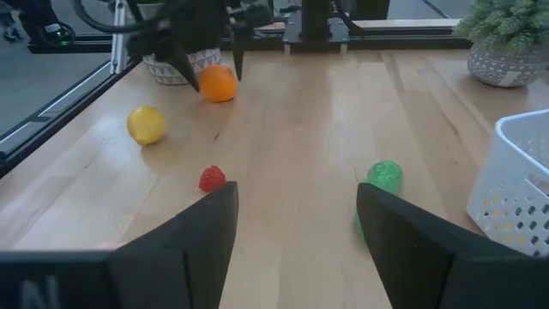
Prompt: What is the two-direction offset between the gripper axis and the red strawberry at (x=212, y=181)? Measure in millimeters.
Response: Left by 71 mm; down by 68 mm.

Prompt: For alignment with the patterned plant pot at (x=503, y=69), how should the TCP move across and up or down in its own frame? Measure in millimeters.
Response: Right by 302 mm; up by 28 mm.

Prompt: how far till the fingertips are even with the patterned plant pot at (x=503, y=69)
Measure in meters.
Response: About 0.29 m.

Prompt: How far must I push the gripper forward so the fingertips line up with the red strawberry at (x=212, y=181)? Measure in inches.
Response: About 6 in.

